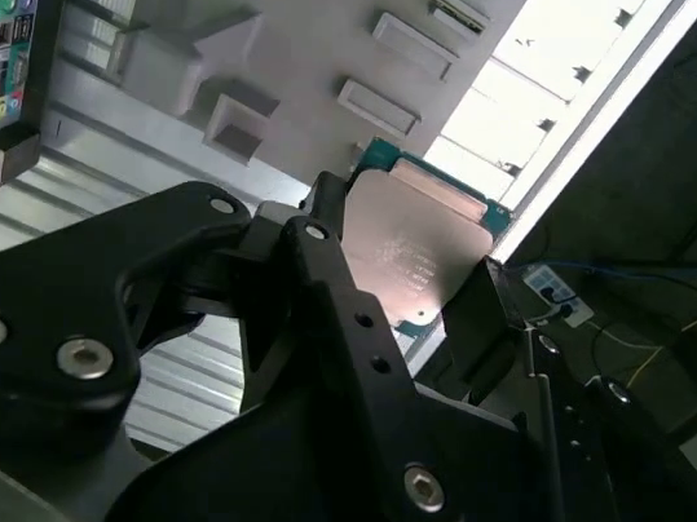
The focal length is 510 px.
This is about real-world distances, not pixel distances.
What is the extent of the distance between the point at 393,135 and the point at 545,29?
0.396ft

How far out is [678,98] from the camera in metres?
1.087

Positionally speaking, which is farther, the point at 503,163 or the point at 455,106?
the point at 503,163

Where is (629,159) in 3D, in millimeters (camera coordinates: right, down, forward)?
(657, -238, 1162)

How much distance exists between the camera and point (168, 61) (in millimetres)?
218

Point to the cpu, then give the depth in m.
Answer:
(411,257), 0.144 m

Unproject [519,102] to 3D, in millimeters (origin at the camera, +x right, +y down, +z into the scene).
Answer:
(120, -112, 354)

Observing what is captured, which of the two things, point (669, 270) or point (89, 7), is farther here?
point (669, 270)

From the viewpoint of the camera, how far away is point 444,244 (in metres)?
0.142

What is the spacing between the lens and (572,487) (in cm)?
7.3

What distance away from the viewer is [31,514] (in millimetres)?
53

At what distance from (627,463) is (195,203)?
3.85 inches

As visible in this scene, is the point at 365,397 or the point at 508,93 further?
the point at 508,93

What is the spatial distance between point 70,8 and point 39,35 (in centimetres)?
2.8

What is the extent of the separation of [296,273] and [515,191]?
1.073 feet

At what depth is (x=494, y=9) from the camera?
0.318 m

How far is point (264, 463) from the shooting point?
65 millimetres

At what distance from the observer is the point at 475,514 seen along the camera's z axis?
2.71 inches
